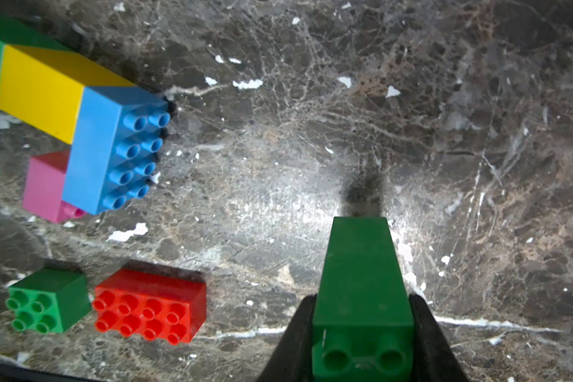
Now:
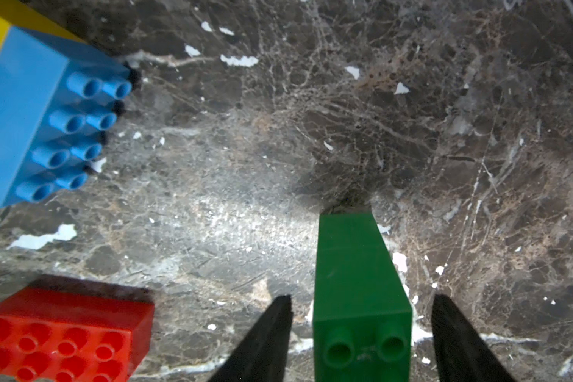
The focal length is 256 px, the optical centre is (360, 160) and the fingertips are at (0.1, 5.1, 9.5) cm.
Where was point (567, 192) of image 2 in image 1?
out of view
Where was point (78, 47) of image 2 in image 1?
[130, 92]
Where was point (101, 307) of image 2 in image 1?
[169, 285]
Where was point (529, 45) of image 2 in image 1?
[527, 30]
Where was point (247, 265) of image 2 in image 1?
[271, 254]
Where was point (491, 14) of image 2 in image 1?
[481, 4]
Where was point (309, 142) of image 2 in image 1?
[312, 148]
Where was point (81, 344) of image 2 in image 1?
[157, 311]
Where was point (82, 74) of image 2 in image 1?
[132, 114]
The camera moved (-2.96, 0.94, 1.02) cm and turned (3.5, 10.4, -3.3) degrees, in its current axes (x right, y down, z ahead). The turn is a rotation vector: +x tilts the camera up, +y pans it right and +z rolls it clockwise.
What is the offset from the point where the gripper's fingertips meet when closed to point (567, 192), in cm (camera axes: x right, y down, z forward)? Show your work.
In image 1: out of view, so can't triangulate
Depth by eye ~ 16.9 cm
Right of the camera ~ 13.8 cm
Down from the camera ~ 1.9 cm
Offset = (right, down, depth) - fingertips = (13.8, 1.9, 16.9) - (0.1, 5.1, 9.5) = (13.7, -3.2, 7.4) cm
Between the fingers? no
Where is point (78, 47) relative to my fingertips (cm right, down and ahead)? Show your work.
In image 1: (130, 92)
Lens distortion: small
With the camera's turn undone = (130, 92) rotated by (-3.5, -10.4, 3.3) degrees = (39, 79)
Disparity in x = 39 - 78 = -39 px
Pixels from centre = 39 - 360 = -321 px
Depth = (focal length * move right - pixels from centre * move ahead) / disparity = (256 * (-2.96) - (-321) * 1.02) / (-39) = (-757.76 - (-327.42)) / (-39) = -430.34 / (-39) = 11.0 cm
Right of the camera ~ -12.1 cm
Down from the camera ~ -4.6 cm
Offset = (right, down, depth) - fingertips = (-12.1, -4.6, 11.0) - (0.1, 5.1, 9.5) = (-12.2, -9.7, 1.5) cm
Between the fingers? no
